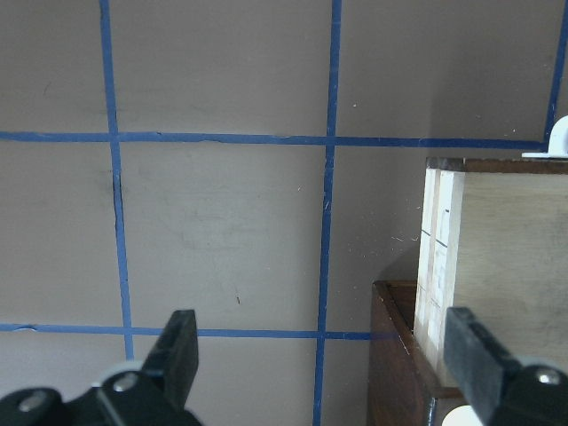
Seen from the camera, the point at (271,129) lies at a depth of 45.4 centimeters.
The distance from the camera to the drawer at pixel (493,249) is 34.9 centimeters.
Taking depth into account, the point at (212,278) and the drawer at pixel (493,249) are 30.5 centimeters apart.
From the viewpoint of this photo, the point at (482,215) is 34.7 centimeters away.
Of the point at (212,278) and the point at (512,258), the camera is farther from the point at (212,278).
The distance between the lens and the point at (32,48) is 43.4 centimeters.
The estimated depth of the point at (422,142) from the camera is 45.6 centimeters.
Relative to the camera, the point at (271,373) sits at a depth of 52.2 centimeters.
